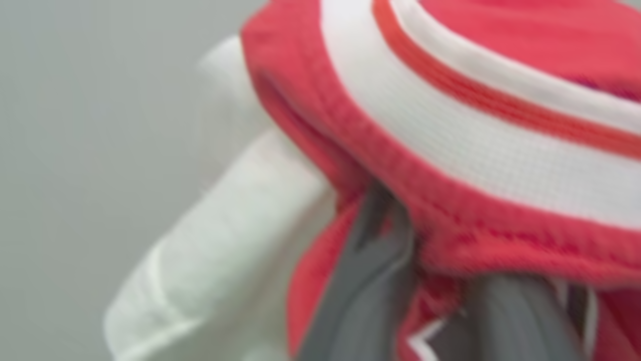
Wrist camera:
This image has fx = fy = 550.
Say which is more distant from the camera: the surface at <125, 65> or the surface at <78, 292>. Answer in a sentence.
Looking at the surface at <125, 65> and the surface at <78, 292>, the one further back is the surface at <78, 292>.
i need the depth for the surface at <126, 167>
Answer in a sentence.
The surface at <126, 167> has a depth from the camera of 59.9 centimeters.
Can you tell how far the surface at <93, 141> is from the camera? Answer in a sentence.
In camera coordinates, the surface at <93, 141> has a depth of 57.6 centimeters.
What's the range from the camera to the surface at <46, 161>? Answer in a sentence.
The surface at <46, 161> appears at a camera distance of 57.1 centimeters.
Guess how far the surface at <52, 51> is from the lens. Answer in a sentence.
As far as I can tell, the surface at <52, 51> is 53.0 centimeters from the camera.
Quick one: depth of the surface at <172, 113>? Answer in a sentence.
The surface at <172, 113> has a depth from the camera of 58.9 centimeters.
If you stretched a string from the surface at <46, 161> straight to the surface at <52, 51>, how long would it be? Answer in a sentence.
A string stretched from the surface at <46, 161> to the surface at <52, 51> would measure 10.4 centimeters.
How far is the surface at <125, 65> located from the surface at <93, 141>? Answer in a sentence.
The estimated distance from the surface at <93, 141> to the surface at <125, 65> is 7.8 centimeters.
